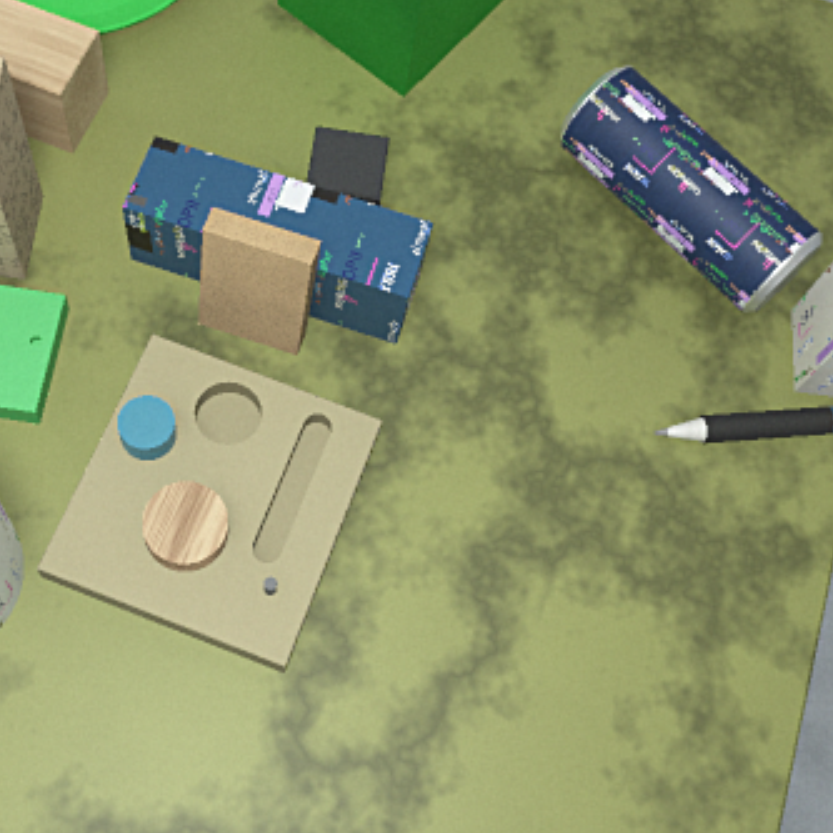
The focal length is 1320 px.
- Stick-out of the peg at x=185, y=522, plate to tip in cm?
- 1.3 cm.
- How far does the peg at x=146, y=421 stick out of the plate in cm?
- 1.6 cm.
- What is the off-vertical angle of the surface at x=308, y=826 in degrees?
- 90 degrees.
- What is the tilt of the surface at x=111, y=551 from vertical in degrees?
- 90 degrees.
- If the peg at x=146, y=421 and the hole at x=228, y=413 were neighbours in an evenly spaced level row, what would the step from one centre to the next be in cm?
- 3.7 cm.
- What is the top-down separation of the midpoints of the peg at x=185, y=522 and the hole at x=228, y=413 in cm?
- 5.8 cm.
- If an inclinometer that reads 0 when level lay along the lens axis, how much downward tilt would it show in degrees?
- 68 degrees.
